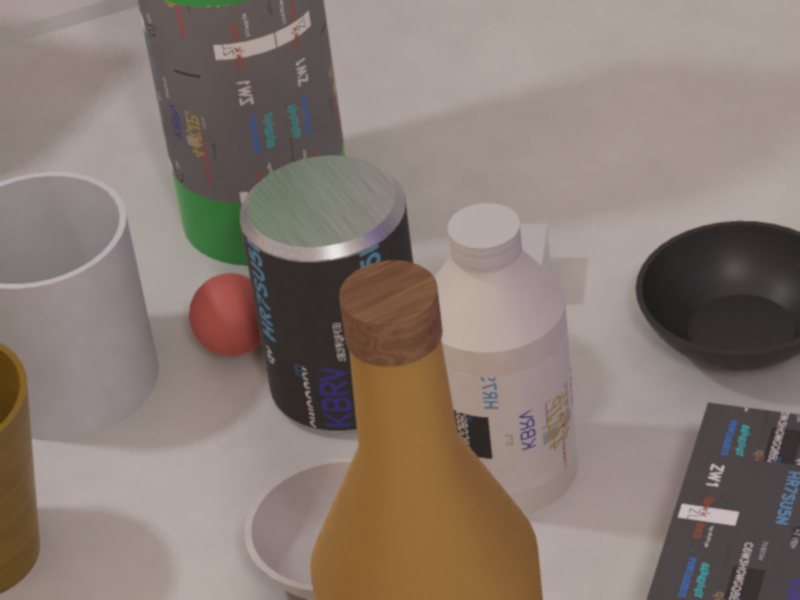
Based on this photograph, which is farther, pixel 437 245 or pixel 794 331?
pixel 437 245

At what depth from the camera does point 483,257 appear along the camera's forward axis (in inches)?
40.69

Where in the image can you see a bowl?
[726, 294]

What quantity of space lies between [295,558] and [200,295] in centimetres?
15.7

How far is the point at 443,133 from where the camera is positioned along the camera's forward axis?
1.330 metres

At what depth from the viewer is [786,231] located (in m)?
1.191

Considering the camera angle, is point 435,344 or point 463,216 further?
point 463,216

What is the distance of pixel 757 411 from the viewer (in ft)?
3.453

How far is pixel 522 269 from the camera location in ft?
3.439

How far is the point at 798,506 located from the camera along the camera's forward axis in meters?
1.008

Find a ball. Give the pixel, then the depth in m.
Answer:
(225, 315), 1.181 m

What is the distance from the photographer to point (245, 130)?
120.6 cm

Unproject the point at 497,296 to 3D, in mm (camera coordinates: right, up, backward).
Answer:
(40, 1, -1043)

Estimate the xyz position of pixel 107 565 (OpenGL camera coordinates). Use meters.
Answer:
(-0.129, -0.117, -1.109)

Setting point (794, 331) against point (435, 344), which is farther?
point (794, 331)

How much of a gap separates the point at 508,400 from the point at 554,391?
0.023 meters

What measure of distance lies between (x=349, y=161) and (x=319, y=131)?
0.098 m

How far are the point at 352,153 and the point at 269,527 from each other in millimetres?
291

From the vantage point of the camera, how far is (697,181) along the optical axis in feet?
4.188
